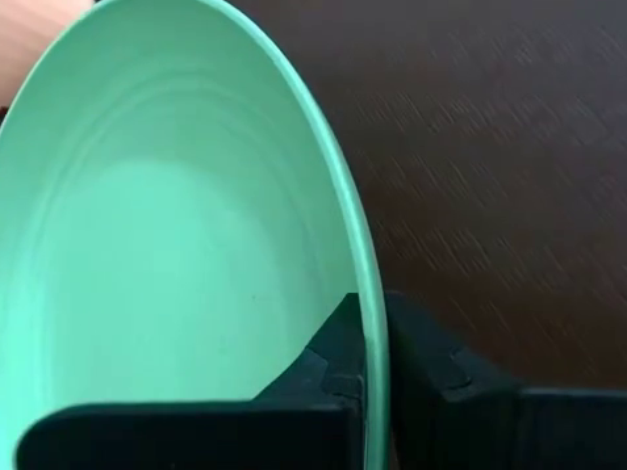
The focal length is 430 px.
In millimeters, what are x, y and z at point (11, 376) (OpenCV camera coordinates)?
(-156, 73, 225)

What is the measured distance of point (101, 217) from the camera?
0.20 meters

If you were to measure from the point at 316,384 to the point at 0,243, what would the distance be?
236 millimetres

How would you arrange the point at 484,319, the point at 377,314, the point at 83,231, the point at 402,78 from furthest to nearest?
the point at 83,231
the point at 402,78
the point at 484,319
the point at 377,314

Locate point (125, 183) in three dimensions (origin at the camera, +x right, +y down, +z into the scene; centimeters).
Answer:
(-8.5, -2.3, 19.6)

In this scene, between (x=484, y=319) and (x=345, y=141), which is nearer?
(x=484, y=319)

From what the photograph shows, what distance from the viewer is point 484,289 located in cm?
14.3

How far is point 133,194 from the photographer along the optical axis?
0.19 metres

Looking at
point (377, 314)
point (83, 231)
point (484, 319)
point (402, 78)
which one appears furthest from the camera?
point (83, 231)

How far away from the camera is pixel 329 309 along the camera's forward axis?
12.2 cm

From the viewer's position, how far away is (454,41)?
0.16 m

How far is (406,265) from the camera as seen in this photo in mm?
158

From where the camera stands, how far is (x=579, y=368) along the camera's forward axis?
12.6cm

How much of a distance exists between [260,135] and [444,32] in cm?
8.3

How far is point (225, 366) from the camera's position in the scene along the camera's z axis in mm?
157

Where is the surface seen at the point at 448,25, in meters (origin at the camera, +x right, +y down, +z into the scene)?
(0.052, -0.080, 0.161)

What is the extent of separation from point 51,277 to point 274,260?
5.76 inches

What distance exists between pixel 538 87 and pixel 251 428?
0.15 metres

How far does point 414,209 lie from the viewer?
15.9cm

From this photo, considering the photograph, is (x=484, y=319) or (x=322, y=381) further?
(x=484, y=319)

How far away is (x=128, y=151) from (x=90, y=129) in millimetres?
26

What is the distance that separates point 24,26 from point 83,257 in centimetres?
12.1
